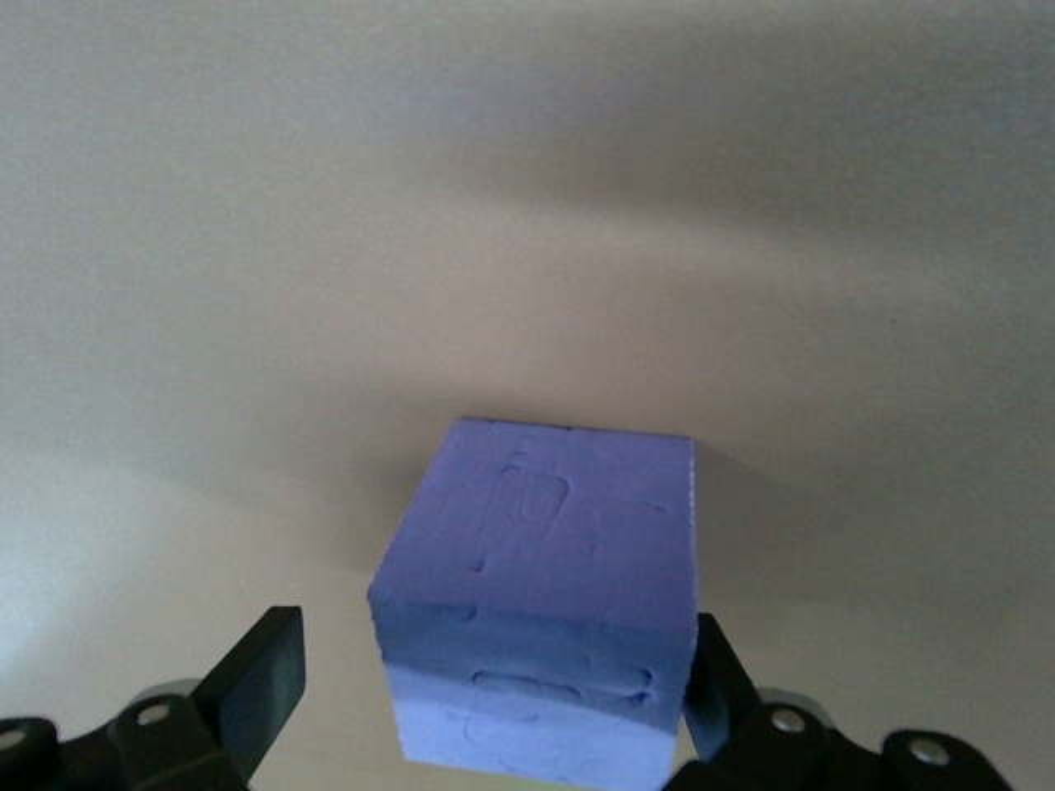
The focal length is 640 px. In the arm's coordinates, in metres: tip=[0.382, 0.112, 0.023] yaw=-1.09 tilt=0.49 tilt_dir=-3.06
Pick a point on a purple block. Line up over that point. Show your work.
Purple block: pixel (544, 594)
Going straight down, the gripper lands at: (492, 644)
Error right in the picture ≈ 0.018 m
Error up in the picture ≈ 0.048 m
Picture right, in the arm's axes = (cos(yaw), sin(yaw)) = (cos(-1.09), sin(-1.09)) = (0.462, -0.887)
Picture up, in the arm's axes = (-sin(yaw), cos(yaw)) = (0.887, 0.462)
Move = error right × picture right + error up × picture up = 0.018 × (0.462, -0.887) + 0.048 × (0.887, 0.462) = (0.051, 0.006) m
Target = tip + move = (0.382, 0.112) + (0.051, 0.006) = (0.433, 0.118) m
Distance to move = √(0.051² + 0.006²) = 0.051 m
Lined up already (within 0.02 m)? 0.051 ≥ 0.02, so no
